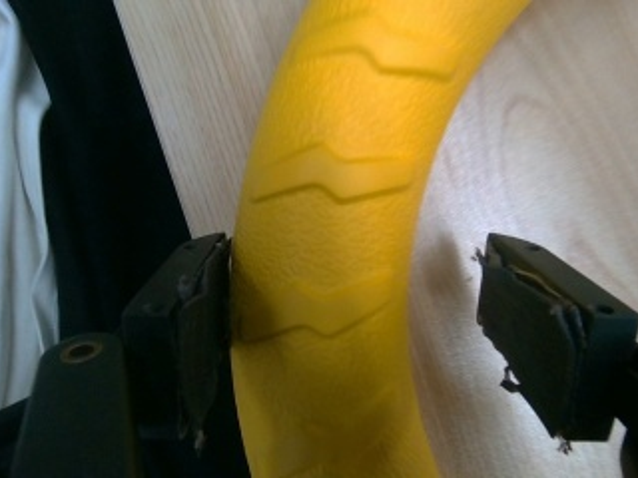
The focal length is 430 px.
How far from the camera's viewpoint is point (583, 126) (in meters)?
0.12

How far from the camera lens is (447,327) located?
12.4cm

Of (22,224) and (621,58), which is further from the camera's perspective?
(22,224)

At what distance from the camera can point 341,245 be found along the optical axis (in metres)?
0.08

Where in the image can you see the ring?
[345, 150]

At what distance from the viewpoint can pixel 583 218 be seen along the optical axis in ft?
0.40

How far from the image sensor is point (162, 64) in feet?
0.42

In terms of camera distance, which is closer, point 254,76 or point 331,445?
point 331,445

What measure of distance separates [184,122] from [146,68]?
20 mm

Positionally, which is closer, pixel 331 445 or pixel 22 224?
pixel 331 445

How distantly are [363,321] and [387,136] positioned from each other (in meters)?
0.04

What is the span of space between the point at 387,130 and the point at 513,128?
0.05 m

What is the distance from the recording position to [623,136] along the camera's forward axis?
118mm

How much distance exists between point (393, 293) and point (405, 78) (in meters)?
0.04

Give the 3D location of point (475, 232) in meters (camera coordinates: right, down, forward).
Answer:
(0.045, -0.002, 0.123)

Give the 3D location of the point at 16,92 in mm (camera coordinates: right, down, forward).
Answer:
(-111, -54, 157)

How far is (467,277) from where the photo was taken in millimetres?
124

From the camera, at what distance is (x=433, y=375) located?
12.6 centimetres
